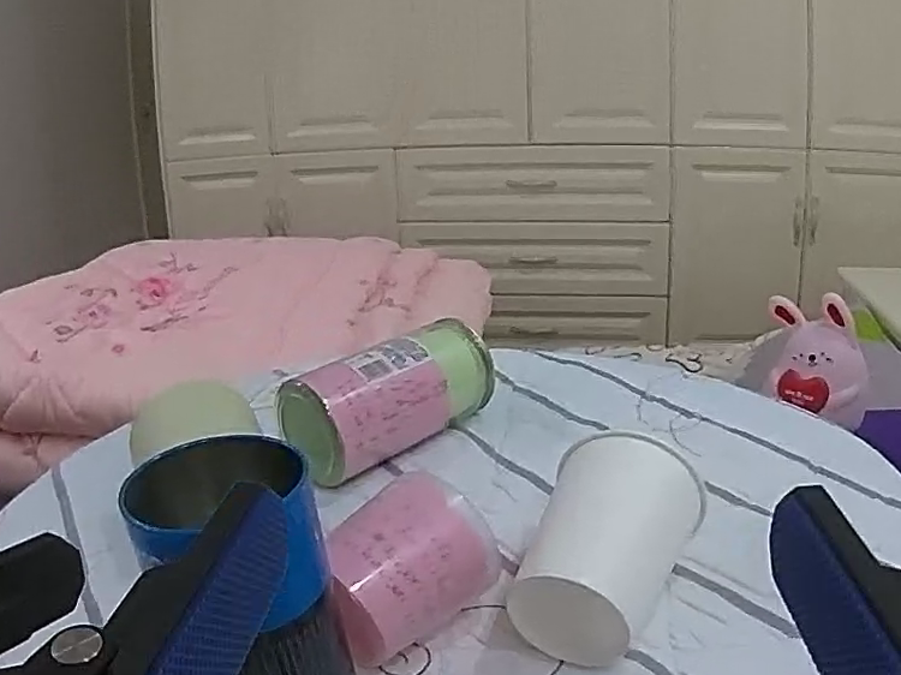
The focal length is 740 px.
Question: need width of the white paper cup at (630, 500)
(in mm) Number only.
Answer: 57

